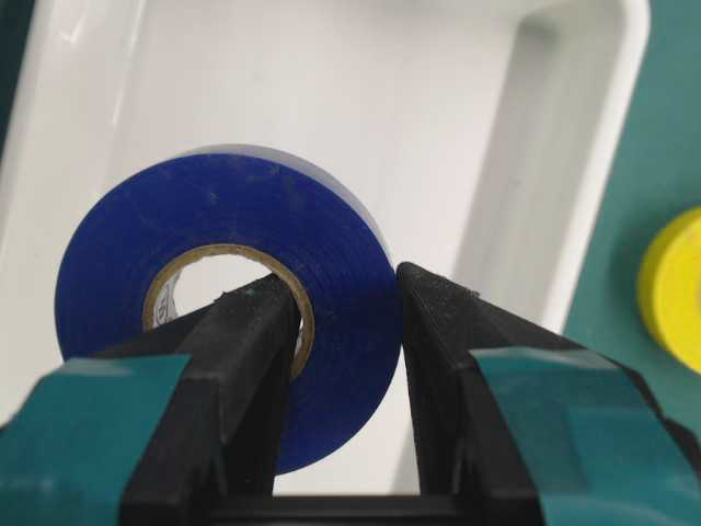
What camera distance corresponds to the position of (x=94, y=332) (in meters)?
0.117

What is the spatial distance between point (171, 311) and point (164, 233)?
0.81 inches

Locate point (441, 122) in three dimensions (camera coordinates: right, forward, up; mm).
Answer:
(45, 306, 60)

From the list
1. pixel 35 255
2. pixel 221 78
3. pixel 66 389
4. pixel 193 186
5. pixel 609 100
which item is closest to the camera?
pixel 66 389

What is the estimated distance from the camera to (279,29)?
0.999ft

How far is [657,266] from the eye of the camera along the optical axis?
294 mm

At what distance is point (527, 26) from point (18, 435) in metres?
0.275

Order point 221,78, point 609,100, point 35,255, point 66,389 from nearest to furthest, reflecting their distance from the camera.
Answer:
point 66,389 → point 609,100 → point 35,255 → point 221,78

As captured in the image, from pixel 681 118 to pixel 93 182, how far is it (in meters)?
0.260

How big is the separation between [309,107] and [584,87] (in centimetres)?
11.5

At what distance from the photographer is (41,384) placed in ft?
0.310

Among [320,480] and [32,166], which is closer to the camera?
[32,166]

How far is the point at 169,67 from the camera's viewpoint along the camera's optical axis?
1.008 feet

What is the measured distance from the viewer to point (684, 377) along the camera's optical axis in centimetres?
9.2

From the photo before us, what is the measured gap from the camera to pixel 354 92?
30.6cm

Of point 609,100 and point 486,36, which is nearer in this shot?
point 609,100

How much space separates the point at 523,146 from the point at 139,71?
0.172 meters

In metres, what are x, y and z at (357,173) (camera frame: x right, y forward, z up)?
(0.008, 0.309, 0.037)

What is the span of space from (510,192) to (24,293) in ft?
0.687

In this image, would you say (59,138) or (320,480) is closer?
(59,138)

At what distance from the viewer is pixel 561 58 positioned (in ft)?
0.969

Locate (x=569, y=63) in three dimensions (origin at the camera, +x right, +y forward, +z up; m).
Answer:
(0.096, 0.290, 0.081)

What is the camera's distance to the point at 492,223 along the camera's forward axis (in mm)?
309
